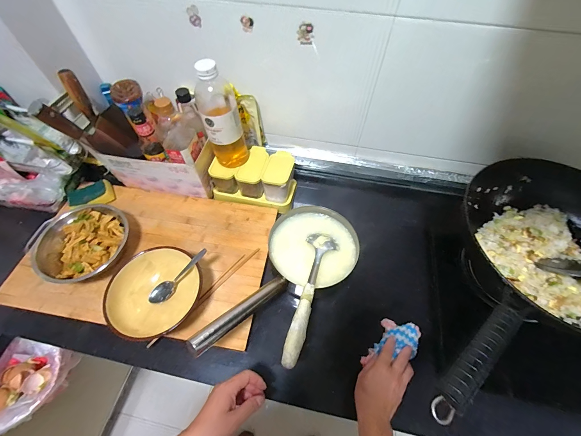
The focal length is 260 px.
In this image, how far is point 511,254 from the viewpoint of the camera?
0.464m

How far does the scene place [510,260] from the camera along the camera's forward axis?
1.503ft

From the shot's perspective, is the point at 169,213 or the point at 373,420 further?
the point at 169,213

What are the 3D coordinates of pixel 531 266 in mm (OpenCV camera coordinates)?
(406, 82, 447)

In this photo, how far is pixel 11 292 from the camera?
57.4 cm

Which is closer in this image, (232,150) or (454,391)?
(454,391)

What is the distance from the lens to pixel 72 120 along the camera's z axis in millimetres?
608

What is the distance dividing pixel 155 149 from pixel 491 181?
0.714 m

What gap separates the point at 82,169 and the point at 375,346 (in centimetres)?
83.8

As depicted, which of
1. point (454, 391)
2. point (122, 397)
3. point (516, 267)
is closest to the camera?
point (454, 391)

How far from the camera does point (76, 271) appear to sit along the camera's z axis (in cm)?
54.7

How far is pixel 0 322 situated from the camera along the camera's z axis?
1.823 ft

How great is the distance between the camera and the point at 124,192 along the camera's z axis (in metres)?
0.695

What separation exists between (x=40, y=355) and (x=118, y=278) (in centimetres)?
29.2

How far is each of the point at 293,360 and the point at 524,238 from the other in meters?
0.461

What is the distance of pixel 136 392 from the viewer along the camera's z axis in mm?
1099

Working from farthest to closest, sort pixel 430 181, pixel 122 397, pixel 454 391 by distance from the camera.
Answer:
pixel 122 397 → pixel 430 181 → pixel 454 391

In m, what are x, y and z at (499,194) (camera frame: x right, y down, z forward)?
(0.414, -0.047, 0.524)

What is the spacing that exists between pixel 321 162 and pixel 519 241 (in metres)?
0.462

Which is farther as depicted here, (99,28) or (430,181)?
(430,181)

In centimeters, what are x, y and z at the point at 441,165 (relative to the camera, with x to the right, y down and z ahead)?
(39.3, -13.6, 69.2)

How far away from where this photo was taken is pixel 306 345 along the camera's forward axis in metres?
0.546

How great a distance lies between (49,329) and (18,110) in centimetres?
49.3
